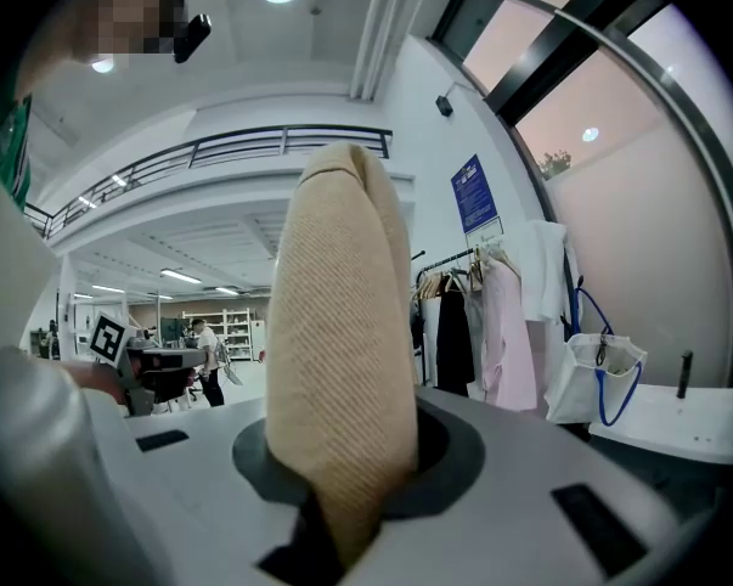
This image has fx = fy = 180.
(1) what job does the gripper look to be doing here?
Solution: handling a piece of beige cloth
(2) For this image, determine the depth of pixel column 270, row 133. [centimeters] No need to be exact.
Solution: 173cm, roughly.
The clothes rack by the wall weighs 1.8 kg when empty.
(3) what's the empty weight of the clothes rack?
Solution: The clothes rack weighs 1.8 kg when empty.
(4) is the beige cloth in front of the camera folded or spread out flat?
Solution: folded over
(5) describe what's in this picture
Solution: A fisheye view over a grey gripper with a folded beige cloth in front, and a rack of clothes, a white bag with blue handles, a person and an upper-level railing in a bright workshop behind it.
